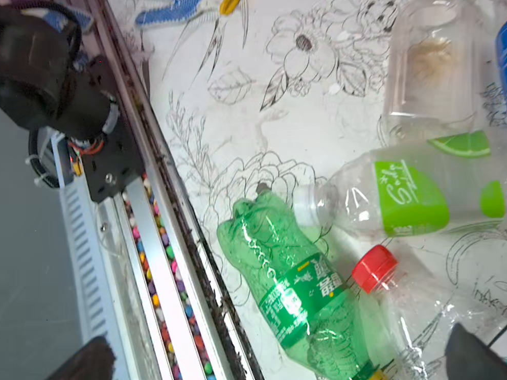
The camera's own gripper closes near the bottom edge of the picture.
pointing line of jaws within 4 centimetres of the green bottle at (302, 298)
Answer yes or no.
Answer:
no
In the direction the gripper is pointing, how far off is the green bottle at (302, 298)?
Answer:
0.10 metres in the pointing direction.
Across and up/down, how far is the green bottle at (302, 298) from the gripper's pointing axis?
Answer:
The gripper should go 0.01 metres right and 0.09 metres down.
